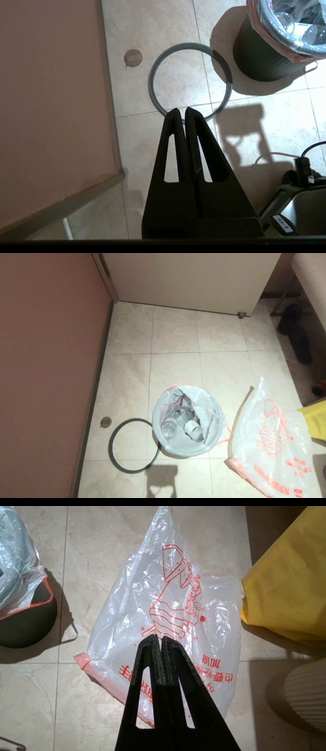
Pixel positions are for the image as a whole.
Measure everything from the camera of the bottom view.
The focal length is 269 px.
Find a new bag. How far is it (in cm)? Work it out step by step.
Pixel: (162, 609)
Edges: (113, 585), (239, 655)
Span in pixels = sqrt((239 - 113)^2 + (655 - 585)^2) = 144 px
Real span ≈ 32.6 cm
Distance from the camera = focal length * real span / span in pixels = 269 * 32.6 / 144 = 60.9 cm
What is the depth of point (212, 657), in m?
0.585
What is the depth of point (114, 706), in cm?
65.4
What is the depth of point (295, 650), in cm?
68.1
